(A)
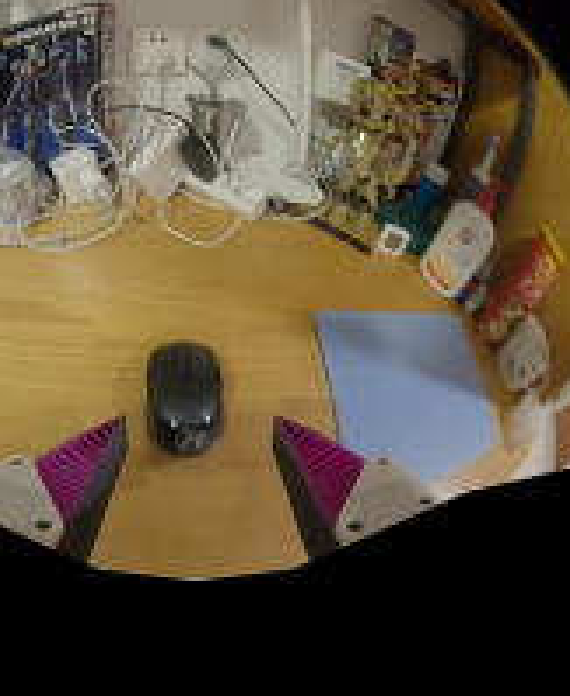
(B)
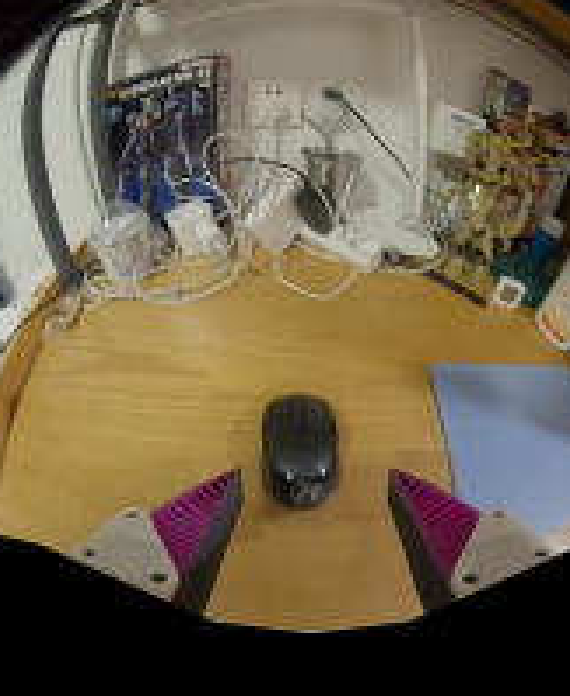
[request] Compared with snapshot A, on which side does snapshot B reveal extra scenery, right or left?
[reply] left
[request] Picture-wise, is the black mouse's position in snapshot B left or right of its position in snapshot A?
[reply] right
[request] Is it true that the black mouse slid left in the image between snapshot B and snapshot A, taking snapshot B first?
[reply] yes
